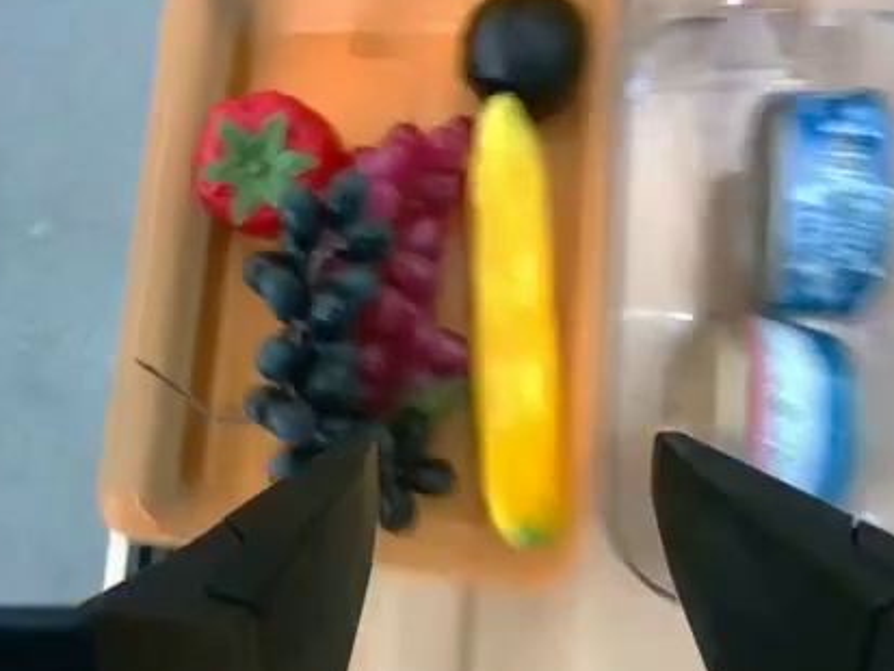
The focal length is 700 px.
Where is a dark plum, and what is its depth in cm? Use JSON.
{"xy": [520, 37], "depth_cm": 28.2}
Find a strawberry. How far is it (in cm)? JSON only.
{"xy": [260, 156], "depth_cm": 28.3}
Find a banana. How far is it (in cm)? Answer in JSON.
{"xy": [514, 310], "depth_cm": 27.9}
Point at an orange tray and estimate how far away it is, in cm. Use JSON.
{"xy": [180, 265], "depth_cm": 30.8}
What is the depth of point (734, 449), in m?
0.216
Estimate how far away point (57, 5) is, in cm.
142.5
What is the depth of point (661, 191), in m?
0.315
